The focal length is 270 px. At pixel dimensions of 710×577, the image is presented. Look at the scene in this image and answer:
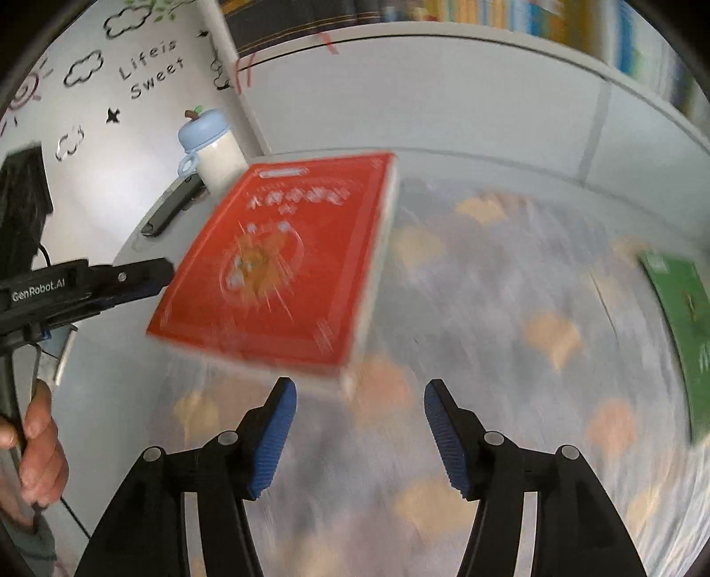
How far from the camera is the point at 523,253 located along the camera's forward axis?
8.32 inches

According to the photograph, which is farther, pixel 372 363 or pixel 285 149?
pixel 285 149

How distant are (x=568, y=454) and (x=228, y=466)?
10.0 centimetres

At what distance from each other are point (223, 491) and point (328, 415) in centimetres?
12.2

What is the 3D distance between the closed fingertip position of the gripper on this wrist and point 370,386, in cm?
5.0

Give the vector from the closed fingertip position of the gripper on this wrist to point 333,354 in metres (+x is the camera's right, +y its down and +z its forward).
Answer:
(-0.014, -0.016, 0.009)

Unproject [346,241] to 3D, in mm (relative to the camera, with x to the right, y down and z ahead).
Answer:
(-8, -49, 182)

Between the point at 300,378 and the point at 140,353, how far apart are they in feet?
0.748

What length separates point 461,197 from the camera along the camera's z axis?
0.261 meters

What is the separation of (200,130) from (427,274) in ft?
1.005

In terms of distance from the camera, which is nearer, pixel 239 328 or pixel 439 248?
pixel 239 328

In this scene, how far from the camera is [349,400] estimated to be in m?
0.175

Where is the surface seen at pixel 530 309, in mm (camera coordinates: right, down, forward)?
(133, -4, 184)

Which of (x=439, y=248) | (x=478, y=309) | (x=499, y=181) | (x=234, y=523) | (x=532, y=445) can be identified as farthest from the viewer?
(x=499, y=181)

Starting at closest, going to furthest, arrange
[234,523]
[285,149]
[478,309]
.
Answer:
1. [234,523]
2. [478,309]
3. [285,149]

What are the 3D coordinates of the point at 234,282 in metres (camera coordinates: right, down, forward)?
(-0.088, -0.022, 0.181)

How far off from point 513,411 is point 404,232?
17.8cm

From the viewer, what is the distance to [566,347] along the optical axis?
0.532ft

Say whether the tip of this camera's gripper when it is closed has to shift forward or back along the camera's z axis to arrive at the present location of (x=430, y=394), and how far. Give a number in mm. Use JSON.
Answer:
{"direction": "back", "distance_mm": 24}

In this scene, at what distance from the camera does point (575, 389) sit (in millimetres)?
146

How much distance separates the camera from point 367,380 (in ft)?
0.591

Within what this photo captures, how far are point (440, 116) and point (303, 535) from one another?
440 millimetres

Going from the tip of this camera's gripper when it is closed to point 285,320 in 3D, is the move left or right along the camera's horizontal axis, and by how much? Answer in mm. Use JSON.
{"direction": "left", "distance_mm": 44}

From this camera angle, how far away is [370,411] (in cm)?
17.0

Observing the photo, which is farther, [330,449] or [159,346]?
[159,346]

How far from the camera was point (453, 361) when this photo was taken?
177 millimetres

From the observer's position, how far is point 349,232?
186 mm
